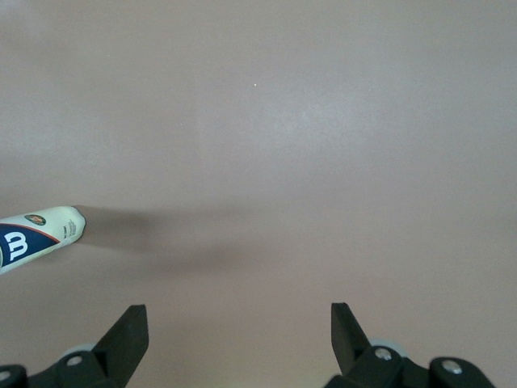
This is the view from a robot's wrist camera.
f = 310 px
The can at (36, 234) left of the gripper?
yep

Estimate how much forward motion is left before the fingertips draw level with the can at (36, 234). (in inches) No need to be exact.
about 12in

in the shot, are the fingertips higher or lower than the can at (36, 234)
lower

